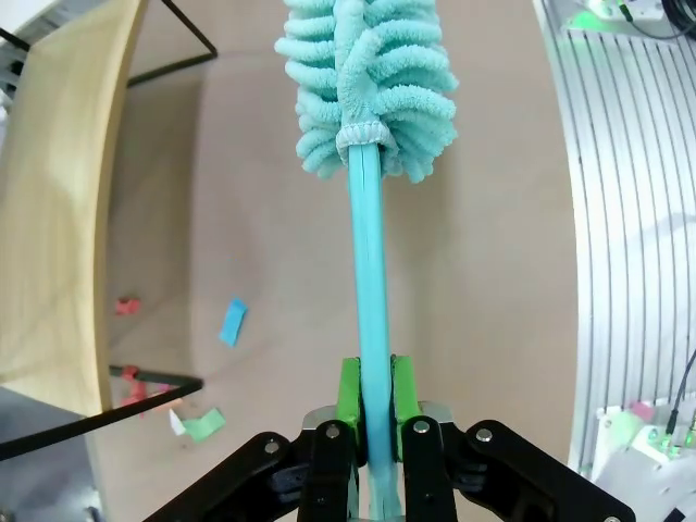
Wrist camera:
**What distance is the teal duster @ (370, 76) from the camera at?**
approx. 4 inches

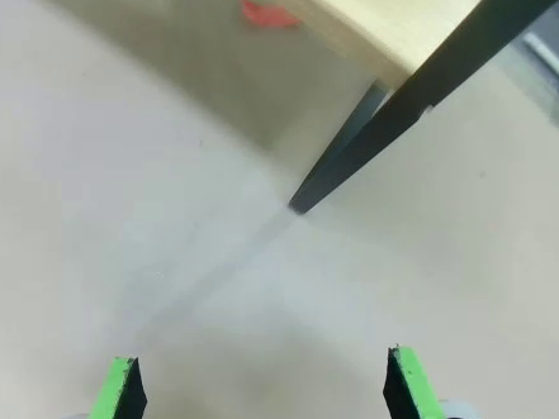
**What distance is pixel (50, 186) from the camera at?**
approx. 10 inches

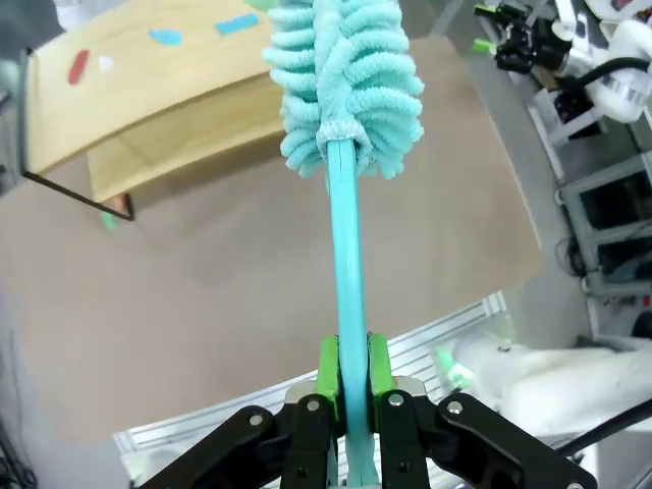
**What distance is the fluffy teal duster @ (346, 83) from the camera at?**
approx. 5 inches

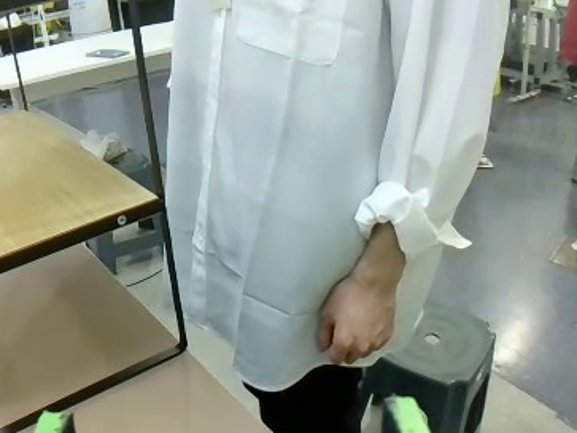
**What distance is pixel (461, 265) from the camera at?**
approx. 86 inches

